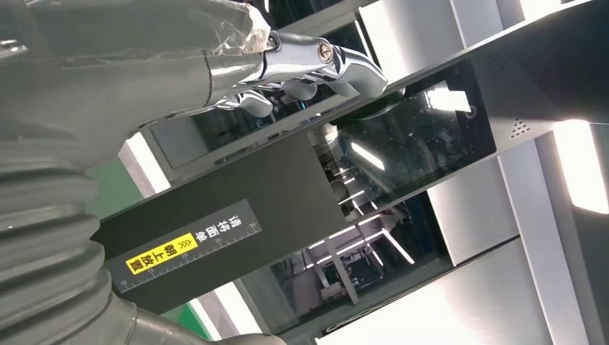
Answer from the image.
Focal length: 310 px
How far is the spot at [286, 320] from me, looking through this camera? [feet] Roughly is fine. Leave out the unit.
11
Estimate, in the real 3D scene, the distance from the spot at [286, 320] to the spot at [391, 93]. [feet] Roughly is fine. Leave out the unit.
11
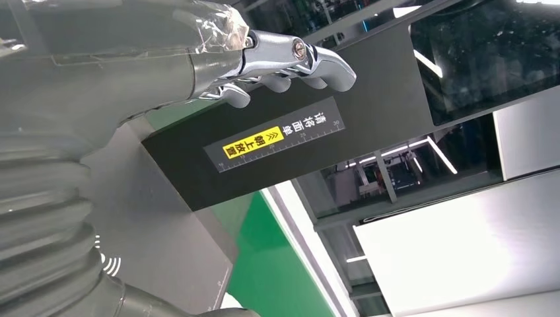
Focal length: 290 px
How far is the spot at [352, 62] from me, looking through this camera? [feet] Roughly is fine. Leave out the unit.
1
